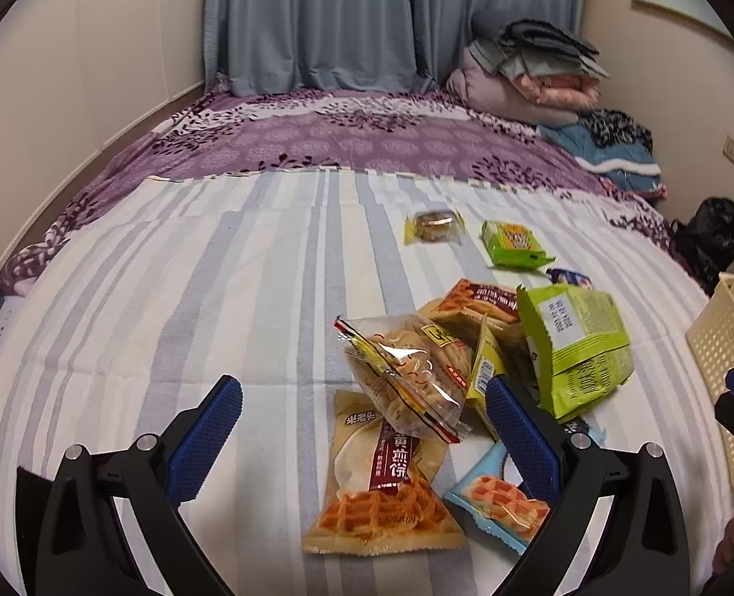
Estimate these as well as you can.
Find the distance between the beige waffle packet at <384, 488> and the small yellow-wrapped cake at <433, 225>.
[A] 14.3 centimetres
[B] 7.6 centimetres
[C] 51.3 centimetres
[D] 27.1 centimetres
[D]

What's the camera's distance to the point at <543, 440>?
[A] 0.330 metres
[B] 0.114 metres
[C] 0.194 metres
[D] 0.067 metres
[D]

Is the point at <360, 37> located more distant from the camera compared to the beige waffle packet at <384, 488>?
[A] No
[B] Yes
[B]

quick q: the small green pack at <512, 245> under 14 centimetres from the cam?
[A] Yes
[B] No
[B]

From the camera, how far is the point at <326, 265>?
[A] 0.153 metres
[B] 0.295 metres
[B]

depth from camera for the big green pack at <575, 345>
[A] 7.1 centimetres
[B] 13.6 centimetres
[B]

